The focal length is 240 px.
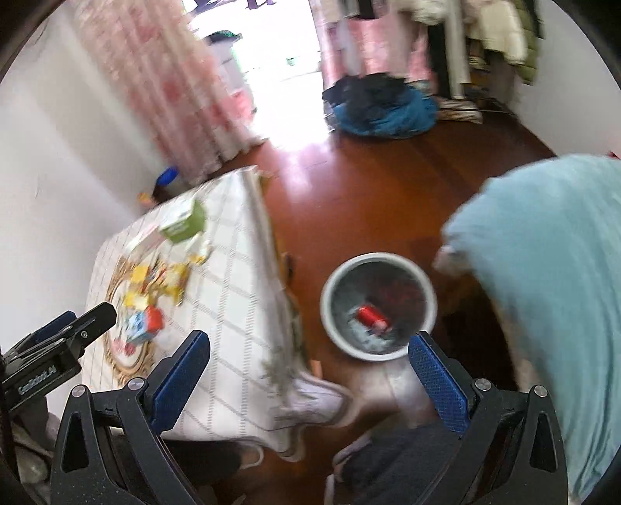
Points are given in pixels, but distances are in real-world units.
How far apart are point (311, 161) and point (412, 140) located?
1.896 ft

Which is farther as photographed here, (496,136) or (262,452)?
(496,136)

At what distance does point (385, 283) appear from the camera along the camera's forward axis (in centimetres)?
59.7

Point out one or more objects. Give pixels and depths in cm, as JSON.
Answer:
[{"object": "grey wastebasket", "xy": [334, 280], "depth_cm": 52.8}, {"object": "red-and-blue carton", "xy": [146, 323], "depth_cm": 35.1}]

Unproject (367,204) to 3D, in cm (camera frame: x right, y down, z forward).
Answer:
(24.2, -24.6, 94.7)

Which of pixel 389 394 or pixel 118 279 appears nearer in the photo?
pixel 118 279

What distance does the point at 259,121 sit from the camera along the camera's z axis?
1.54m

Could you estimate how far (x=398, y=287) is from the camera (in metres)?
0.58

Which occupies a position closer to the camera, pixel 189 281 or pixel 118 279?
pixel 189 281

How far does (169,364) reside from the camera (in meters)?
0.08

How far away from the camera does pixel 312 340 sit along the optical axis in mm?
739

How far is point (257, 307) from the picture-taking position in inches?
14.38

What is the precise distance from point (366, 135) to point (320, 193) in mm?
517

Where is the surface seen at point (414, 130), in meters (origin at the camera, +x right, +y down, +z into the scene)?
(0.563, -0.714, 1.047)

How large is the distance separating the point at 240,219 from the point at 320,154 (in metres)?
0.89

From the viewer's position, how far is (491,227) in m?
0.27

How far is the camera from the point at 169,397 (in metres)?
0.07

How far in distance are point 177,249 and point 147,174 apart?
4.011ft
